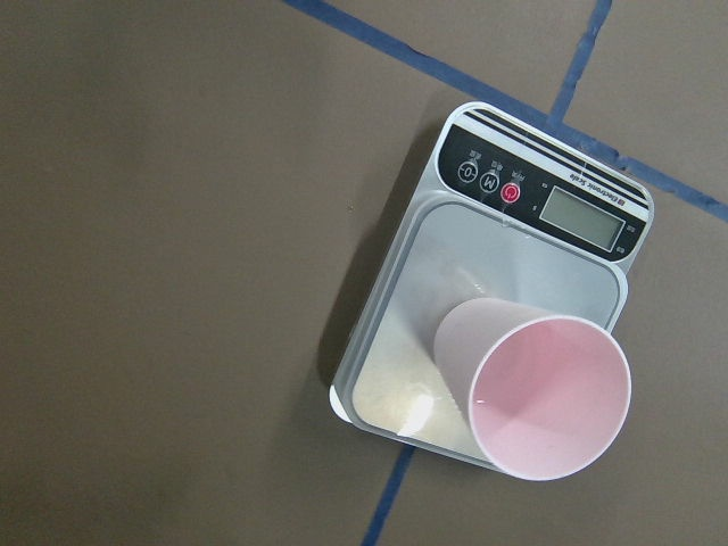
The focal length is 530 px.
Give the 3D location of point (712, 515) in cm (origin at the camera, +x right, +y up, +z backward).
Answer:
(27.1, -18.7, -40.9)

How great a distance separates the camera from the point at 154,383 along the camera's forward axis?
1.056 ft

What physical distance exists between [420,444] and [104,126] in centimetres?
25.7

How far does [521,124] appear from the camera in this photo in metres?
0.307

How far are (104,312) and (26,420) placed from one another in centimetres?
8.2

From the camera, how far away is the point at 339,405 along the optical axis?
31.9cm

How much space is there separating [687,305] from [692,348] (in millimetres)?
33

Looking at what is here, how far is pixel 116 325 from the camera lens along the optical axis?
31.3cm

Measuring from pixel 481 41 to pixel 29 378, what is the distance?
33.2 centimetres

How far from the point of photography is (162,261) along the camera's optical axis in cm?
30.9

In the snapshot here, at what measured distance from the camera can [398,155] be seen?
318 millimetres

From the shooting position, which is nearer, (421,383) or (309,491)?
(421,383)

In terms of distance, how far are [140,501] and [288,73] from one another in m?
0.278

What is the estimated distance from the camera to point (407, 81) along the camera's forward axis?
310 mm

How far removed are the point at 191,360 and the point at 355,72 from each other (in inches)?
7.75

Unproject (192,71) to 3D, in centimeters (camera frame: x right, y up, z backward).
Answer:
(-9.5, 11.3, -29.2)

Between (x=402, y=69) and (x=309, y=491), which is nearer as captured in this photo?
(x=402, y=69)

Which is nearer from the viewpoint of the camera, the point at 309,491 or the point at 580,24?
the point at 580,24

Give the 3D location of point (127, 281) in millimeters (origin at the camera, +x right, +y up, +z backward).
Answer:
(-138, -3, -309)

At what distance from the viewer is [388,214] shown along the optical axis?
324 millimetres

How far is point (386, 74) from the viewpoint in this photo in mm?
308
